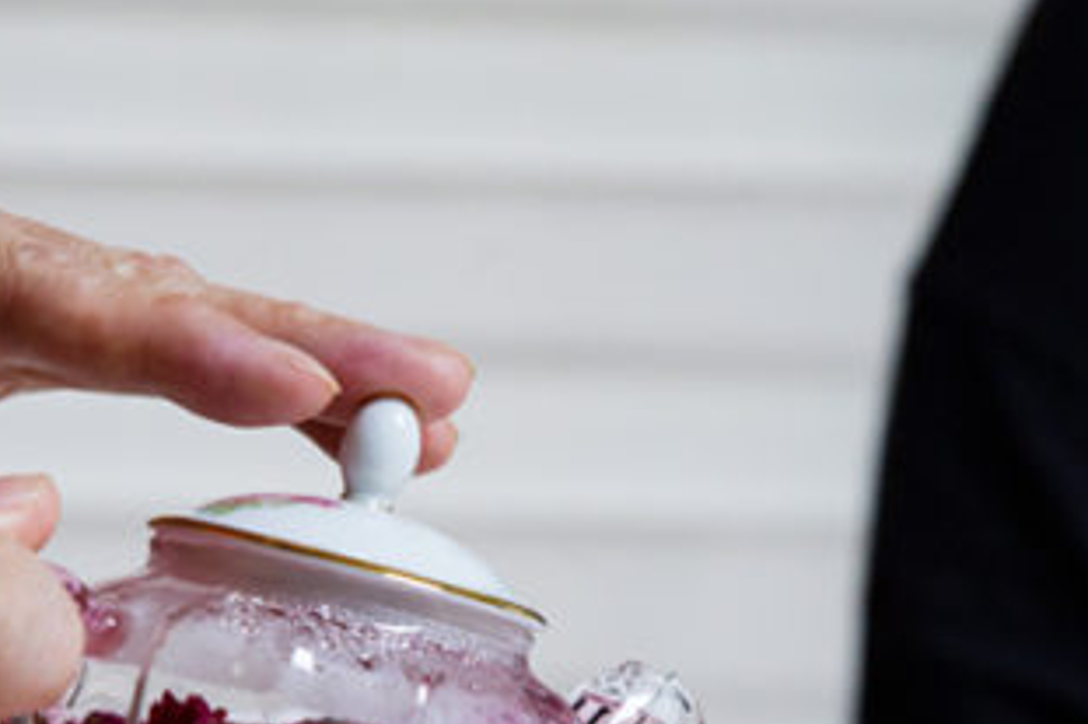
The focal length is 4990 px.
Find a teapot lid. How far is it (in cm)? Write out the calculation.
Pixel: (362, 519)
Edge pixels: (155, 519), (540, 613)
Size in pixels = √((540 − 155)² + (613 − 519)²) = 396 px
Actual size ≈ 6.8 cm
Distance from the camera = focal length × actual size / size in pixels = 4990 × 6.8 / 396 = 85.7 cm
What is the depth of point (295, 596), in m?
0.857
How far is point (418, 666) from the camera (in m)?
0.857
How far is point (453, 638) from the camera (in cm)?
86.4
